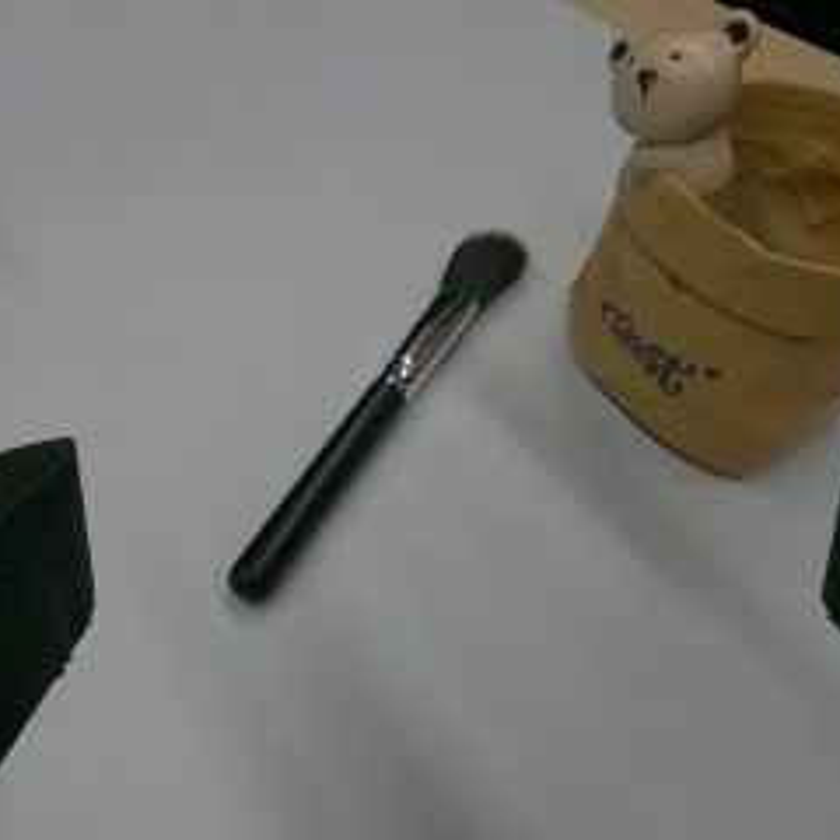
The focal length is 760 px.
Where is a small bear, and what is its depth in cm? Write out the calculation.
Position in the image: (677, 68)
Opposite edges: (614, 103), (733, 103)
Size in pixels = 733 - 614 = 119 px
Physical size ≈ 2.5 cm
Distance = focal length × physical size / size in pixels = 760 × 2.5 / 119 = 16.0 cm
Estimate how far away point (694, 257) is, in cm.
17.2
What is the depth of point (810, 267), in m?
0.154
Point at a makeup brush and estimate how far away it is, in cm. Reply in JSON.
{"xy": [488, 264], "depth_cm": 25.3}
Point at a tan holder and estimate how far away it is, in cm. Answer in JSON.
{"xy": [743, 299], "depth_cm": 16.8}
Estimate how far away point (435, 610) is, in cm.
19.3
